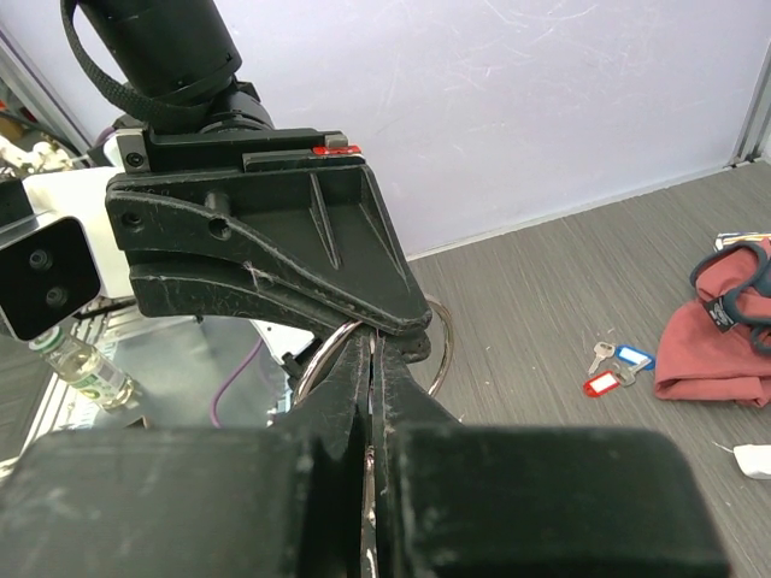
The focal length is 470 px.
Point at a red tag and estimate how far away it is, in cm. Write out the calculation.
Pixel: (606, 382)
Edges: (586, 392), (616, 377)
Apparent span = √((616 − 586)² + (392 − 377)²) = 34 px
Real span ≈ 4.3 cm
Distance from the camera = focal length × real span / apparent span = 470 × 4.3 / 34 = 59.4 cm
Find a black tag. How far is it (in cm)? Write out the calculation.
Pixel: (718, 316)
Edges: (712, 300), (728, 329)
Apparent span = √((728 − 712)² + (329 − 300)²) = 33 px
Real span ≈ 3.7 cm
Distance from the camera = focal length × real span / apparent span = 470 × 3.7 / 33 = 52.7 cm
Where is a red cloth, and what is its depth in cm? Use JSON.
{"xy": [707, 364], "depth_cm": 54.5}
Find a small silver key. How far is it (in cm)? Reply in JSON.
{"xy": [604, 349], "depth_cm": 62.3}
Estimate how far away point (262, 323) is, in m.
0.547
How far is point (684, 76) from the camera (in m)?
0.714
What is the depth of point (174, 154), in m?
0.185
